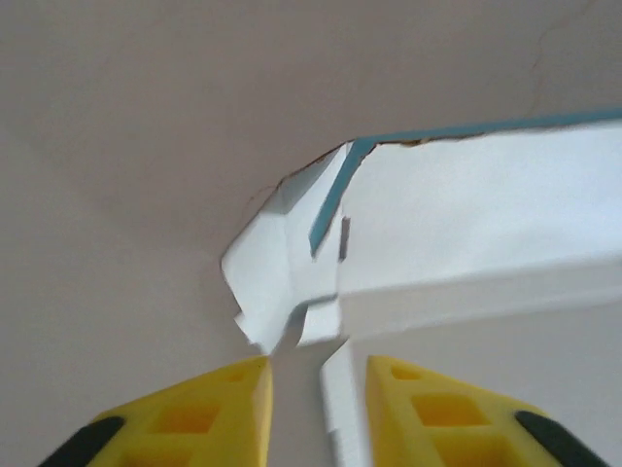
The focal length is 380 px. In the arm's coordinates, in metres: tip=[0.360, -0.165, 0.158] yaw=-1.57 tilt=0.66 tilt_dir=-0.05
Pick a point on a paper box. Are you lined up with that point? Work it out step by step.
Paper box: at (466, 214)
Spot straight below the gripper: (308, 340)
Offset right in the picture ≈ 0.099 m
Offset up in the picture ≈ 0.075 m
Picture right, in the arm's axes = (cos(yaw), sin(yaw)) = (cos(-1.57), sin(-1.57)) = (0.001, -1.000)
Picture up, in the arm's axes = (-sin(yaw), cos(yaw)) = (1.000, 0.001)
Move = offset right × picture right + offset up × picture up = 0.099 × (0.001, -1.000) + 0.075 × (1.000, 0.001) = (0.075, -0.099) m
Target = tip + move = (0.360, -0.165) + (0.075, -0.099) = (0.435, -0.264) m
Distance to move = √(0.075² + (-0.099)²) = 0.124 m
Lined up (within 0.02 m)? 0.124 ≥ 0.02, so no
